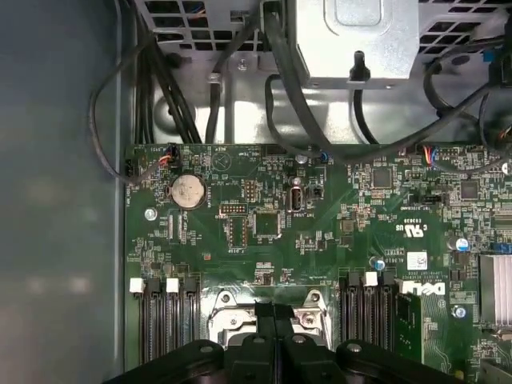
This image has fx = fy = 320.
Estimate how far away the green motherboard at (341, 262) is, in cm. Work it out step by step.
Real span ≈ 23.1 cm
Edges: (125, 257), (495, 266)
Apparent span = sqrt((495 - 125)^2 + (266 - 257)^2) = 370 px
Distance from the camera = focal length * real span / apparent span = 320 * 23.1 / 370 = 20.0 cm
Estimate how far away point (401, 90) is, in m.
0.22
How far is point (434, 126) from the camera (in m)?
0.19
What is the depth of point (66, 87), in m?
0.14
